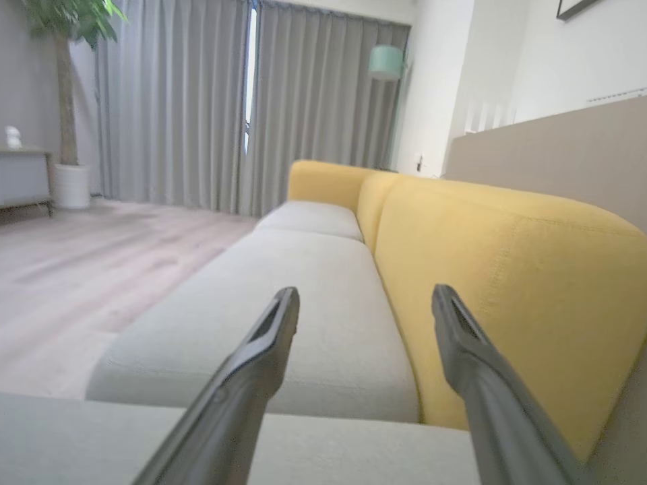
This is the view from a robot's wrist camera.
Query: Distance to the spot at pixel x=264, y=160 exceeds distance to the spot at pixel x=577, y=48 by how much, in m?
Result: 2.47 m.
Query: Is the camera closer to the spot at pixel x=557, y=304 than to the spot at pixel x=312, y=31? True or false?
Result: True.
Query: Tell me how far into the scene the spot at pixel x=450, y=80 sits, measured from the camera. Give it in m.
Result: 1.71 m.
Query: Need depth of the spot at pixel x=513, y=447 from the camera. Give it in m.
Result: 0.05 m.
